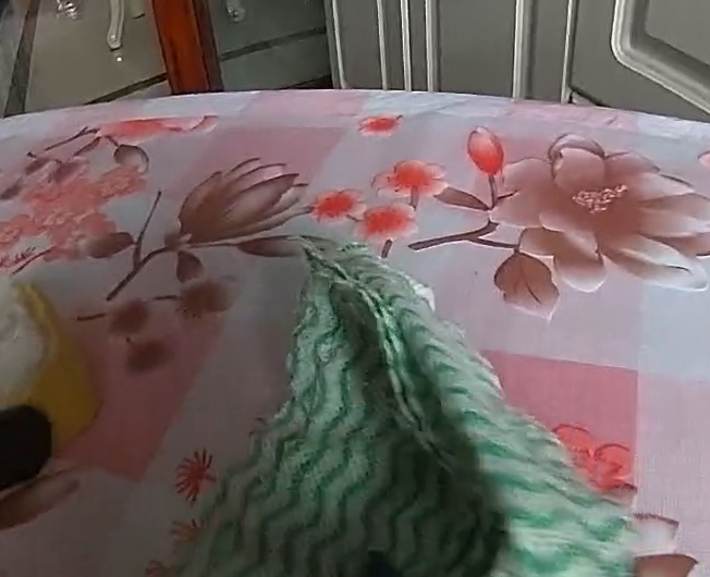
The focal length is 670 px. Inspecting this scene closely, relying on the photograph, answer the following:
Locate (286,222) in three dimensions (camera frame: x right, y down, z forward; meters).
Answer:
(-0.023, -0.022, 0.225)

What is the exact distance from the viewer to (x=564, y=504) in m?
0.10

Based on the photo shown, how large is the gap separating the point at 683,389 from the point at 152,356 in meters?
0.14

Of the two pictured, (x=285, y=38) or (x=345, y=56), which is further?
(x=285, y=38)

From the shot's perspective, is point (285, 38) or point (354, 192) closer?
point (354, 192)

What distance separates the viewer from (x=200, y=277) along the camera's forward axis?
210 mm

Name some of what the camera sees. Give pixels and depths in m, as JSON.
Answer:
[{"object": "crumpled green cloth", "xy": [404, 453], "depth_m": 0.132}]

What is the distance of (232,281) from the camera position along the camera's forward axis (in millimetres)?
206

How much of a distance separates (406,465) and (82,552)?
8.1 centimetres

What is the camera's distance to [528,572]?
0.09m

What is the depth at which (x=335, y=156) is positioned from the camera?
0.833 feet

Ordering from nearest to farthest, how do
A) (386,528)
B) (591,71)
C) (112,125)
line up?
(386,528) < (112,125) < (591,71)

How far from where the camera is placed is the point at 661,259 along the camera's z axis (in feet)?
0.62

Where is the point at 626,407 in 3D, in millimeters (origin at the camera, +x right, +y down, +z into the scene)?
(65, 28, 151)

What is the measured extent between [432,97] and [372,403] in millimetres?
181

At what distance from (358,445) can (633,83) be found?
1.811ft

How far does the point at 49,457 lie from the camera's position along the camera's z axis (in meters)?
0.16

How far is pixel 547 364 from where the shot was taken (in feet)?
0.54
